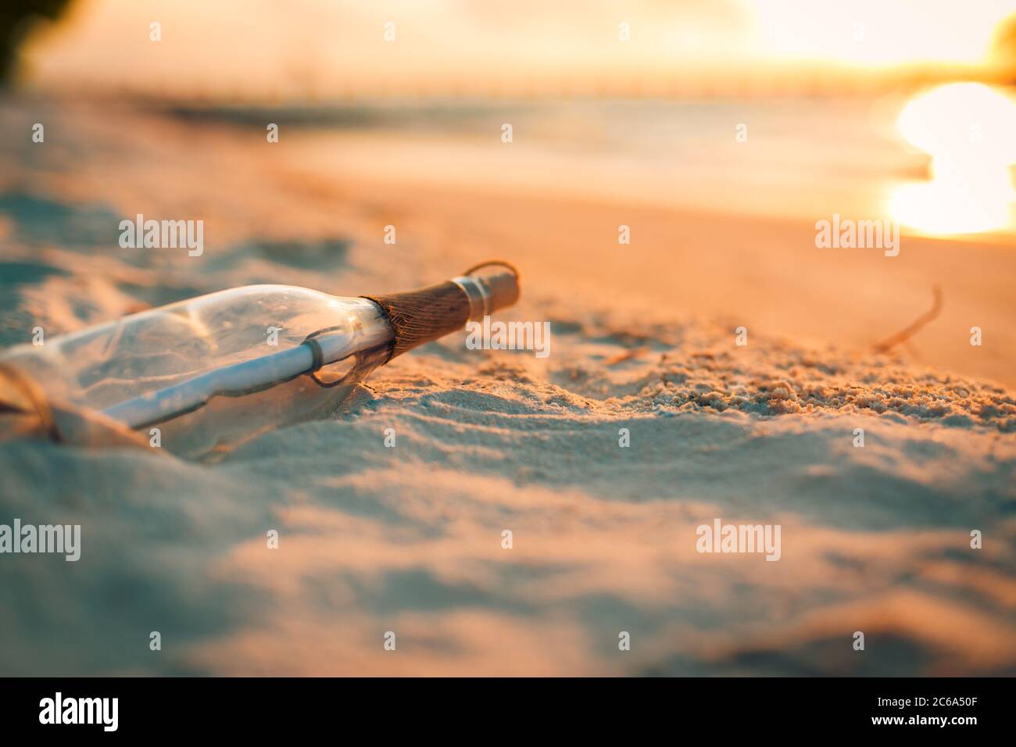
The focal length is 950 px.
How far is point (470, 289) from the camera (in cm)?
37.1
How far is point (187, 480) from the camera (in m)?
0.28
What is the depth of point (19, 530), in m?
0.27
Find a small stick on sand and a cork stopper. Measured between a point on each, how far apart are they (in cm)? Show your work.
Small stick on sand: at (913, 327), depth ≈ 48.7 cm
Cork stopper: at (448, 305), depth ≈ 36.3 cm
Gap across the image ≈ 23.2 cm
Depth gap = 48.7 − 36.3 = 12.4 cm
Straight-line distance = √(gap across the image² + depth gap²) = √(23.2² + 12.4²) = 26.3 cm
